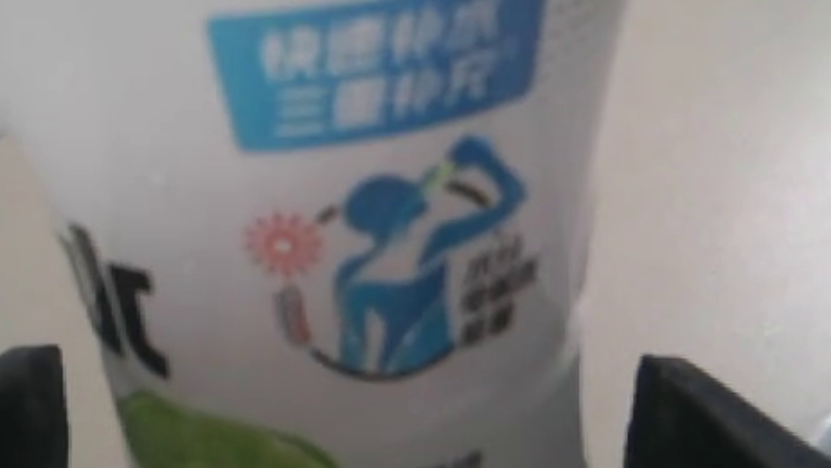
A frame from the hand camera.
Prompt: does the bottle fall within 4.5 cm of gripper tips
Answer in JSON.
Response: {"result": false}

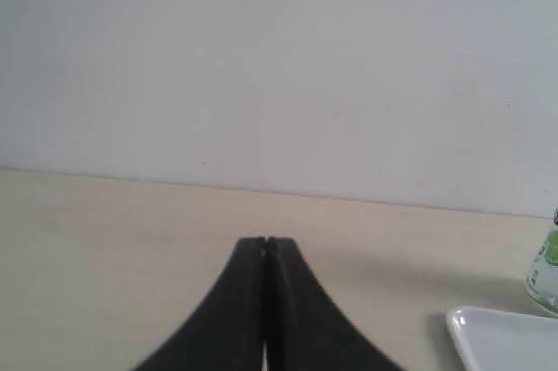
Prompt: does the white tray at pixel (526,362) fall within 20 cm of gripper tips
Answer in JSON.
Response: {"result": false}

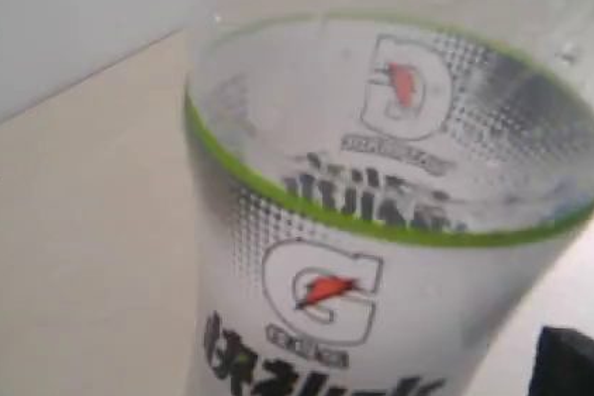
Prompt: does the label fall within 1 cm of gripper tips
Answer in JSON.
Response: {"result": false}

